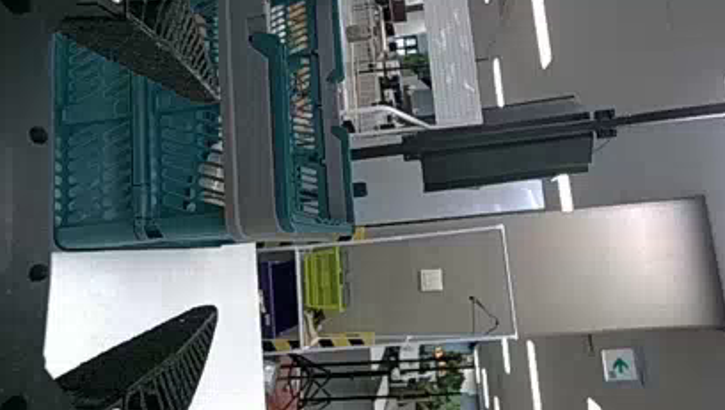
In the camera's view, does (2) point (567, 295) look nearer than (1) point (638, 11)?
Yes

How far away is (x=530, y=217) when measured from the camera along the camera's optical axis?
7.299 feet

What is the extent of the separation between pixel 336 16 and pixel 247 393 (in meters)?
0.704

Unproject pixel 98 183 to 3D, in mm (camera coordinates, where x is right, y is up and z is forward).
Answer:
(-251, 20, 372)

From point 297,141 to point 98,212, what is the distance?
330mm

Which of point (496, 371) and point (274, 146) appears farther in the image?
point (496, 371)

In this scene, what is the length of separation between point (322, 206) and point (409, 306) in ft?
5.926

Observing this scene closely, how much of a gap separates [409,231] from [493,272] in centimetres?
54.3

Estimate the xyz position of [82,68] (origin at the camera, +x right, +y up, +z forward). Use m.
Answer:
(-0.266, 0.130, 0.371)

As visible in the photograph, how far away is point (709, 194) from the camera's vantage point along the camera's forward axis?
81.04 inches

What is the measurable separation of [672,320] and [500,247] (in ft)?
3.257

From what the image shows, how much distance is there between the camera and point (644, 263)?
210.4 centimetres

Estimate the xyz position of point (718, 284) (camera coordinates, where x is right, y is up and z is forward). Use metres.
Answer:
(1.942, -0.437, 2.033)

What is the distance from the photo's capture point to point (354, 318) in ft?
7.703

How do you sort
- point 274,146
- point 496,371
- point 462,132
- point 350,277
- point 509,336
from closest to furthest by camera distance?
point 274,146 < point 462,132 < point 509,336 < point 350,277 < point 496,371

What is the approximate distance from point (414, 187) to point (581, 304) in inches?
46.07

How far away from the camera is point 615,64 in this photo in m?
2.930

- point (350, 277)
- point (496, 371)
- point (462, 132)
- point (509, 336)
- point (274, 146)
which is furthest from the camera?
point (496, 371)

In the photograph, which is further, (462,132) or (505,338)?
(505,338)

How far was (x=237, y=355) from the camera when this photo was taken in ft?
2.334

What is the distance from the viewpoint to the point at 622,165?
9.667 feet

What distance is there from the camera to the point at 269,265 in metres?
1.913

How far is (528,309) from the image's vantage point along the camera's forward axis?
2.187 m
